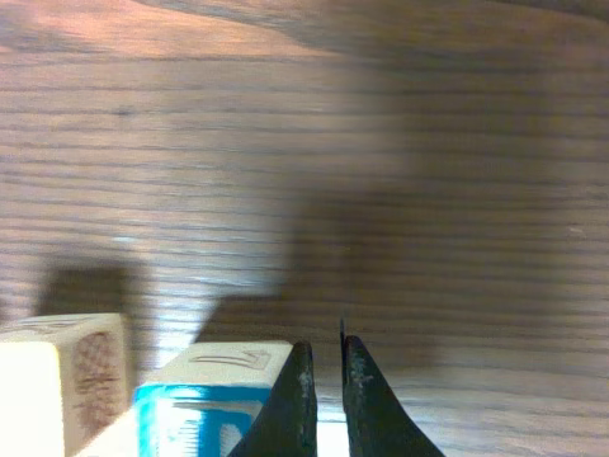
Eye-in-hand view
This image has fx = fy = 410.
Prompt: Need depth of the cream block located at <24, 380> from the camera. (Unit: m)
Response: Roughly 0.088 m from the viewpoint.

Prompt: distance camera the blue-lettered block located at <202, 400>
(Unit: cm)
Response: Estimated at 8.3 cm.

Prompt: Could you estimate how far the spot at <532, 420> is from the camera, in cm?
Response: The spot at <532, 420> sits about 10.6 cm away.

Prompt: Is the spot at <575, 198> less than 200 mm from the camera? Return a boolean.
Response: true

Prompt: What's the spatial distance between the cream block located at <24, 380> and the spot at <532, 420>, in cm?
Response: Straight line: 12.2 cm.

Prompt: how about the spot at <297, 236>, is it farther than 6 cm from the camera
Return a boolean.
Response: true

